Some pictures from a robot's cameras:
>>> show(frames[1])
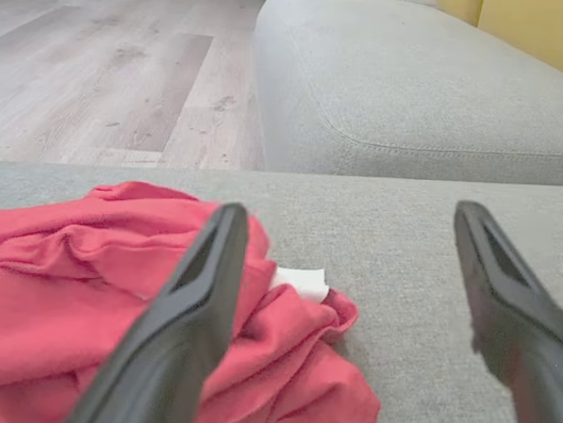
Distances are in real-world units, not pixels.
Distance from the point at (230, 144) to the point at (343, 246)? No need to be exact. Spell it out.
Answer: one thousand thirty-nine millimetres
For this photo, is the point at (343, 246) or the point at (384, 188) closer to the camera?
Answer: the point at (343, 246)
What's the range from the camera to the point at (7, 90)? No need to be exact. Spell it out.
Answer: one thousand five hundred six millimetres
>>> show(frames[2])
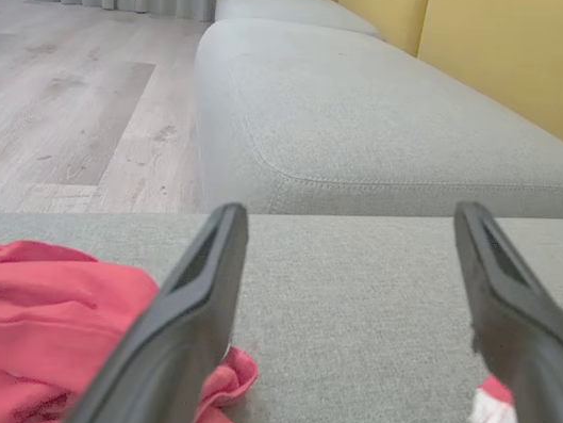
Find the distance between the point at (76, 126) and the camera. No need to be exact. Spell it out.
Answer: one thousand five hundred forty millimetres
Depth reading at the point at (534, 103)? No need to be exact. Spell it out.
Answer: nine hundred eighty-two millimetres
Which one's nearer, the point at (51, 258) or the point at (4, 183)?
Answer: the point at (51, 258)
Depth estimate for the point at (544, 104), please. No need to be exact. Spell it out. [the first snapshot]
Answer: six hundred eighty-three millimetres
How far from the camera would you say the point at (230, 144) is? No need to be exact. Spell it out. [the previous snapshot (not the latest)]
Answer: one thousand three hundred twenty-one millimetres
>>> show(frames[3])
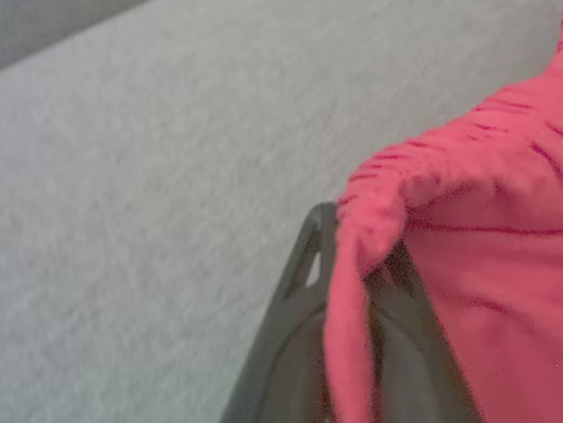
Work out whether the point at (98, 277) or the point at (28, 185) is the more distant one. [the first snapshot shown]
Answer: the point at (28, 185)
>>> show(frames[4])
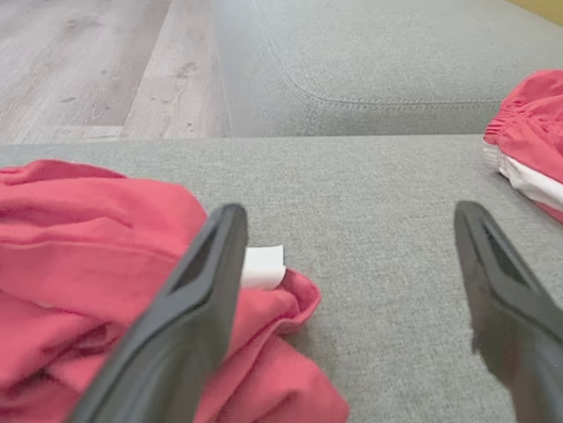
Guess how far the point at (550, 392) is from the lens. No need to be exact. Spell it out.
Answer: sixty-five millimetres
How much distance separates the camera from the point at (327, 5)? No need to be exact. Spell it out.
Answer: seven hundred sixty-eight millimetres
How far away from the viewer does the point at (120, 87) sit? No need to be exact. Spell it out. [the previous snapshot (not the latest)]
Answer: two hundred twelve millimetres
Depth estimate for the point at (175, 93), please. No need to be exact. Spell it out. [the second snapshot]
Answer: one thousand nine hundred twenty-eight millimetres
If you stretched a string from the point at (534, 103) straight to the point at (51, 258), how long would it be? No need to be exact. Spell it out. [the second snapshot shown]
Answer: nine hundred seventy-nine millimetres
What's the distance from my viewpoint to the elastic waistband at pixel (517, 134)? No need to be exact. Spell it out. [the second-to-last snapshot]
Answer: one hundred thirty millimetres
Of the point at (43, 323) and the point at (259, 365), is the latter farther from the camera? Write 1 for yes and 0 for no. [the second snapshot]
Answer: 1
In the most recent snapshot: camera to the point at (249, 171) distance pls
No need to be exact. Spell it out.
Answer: three hundred twenty-five millimetres
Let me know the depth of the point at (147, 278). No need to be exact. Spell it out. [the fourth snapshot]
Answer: one hundred fifty-three millimetres
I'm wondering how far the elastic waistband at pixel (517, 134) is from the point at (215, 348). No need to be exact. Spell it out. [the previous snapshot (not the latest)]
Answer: ninety-nine millimetres
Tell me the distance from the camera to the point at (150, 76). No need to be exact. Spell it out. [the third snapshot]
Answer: two hundred thirteen millimetres
